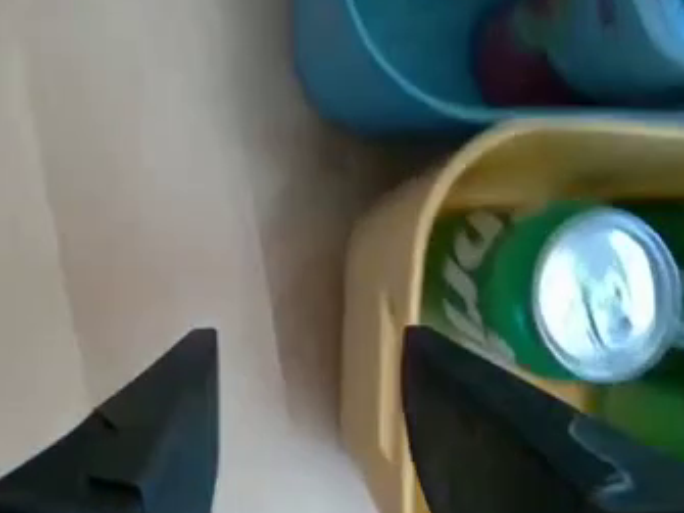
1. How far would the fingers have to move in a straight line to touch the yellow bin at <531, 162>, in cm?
16.8 centimetres
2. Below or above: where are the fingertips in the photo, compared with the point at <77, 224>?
below
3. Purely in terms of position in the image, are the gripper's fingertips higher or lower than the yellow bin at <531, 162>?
lower
